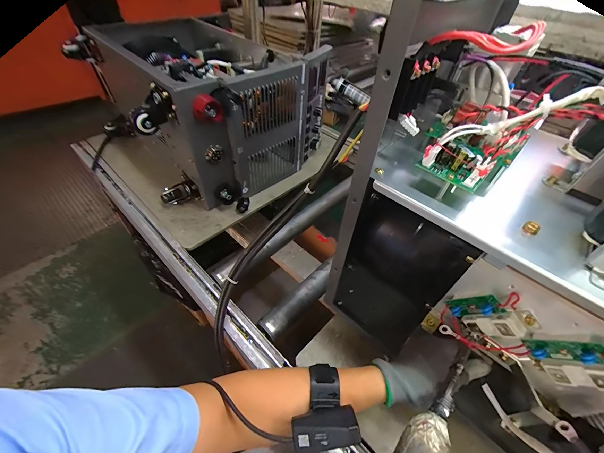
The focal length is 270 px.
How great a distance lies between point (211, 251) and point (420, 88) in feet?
2.490

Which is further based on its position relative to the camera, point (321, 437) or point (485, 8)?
point (485, 8)

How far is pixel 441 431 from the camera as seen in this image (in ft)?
0.871

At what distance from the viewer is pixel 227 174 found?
61.5 cm

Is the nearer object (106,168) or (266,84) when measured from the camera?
(266,84)

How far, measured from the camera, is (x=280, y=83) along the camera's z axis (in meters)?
0.543

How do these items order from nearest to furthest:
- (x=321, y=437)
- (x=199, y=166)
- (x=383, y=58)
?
1. (x=383, y=58)
2. (x=321, y=437)
3. (x=199, y=166)

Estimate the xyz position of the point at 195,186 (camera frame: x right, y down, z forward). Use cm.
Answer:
(-24.4, -9.2, 60.7)

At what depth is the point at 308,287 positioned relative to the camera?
533mm

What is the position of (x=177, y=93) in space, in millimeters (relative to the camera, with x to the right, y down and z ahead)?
(-208, -222, 443)

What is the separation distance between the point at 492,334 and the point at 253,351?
0.338m

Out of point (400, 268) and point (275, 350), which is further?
point (275, 350)

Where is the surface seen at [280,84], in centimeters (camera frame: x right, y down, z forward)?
(-4.5, -29.2, 54.6)

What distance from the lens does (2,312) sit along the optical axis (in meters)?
1.204

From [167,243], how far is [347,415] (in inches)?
18.94

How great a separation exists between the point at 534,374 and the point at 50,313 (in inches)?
68.14

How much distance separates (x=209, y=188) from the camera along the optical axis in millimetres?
619

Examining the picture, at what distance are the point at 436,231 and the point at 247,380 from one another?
0.956 feet

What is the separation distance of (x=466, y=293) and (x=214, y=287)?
0.420 m

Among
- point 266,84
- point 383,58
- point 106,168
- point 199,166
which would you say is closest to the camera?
point 383,58

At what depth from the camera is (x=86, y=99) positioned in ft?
5.411

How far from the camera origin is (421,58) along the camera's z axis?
22.1 cm

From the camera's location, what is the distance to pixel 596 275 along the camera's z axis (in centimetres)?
19.9
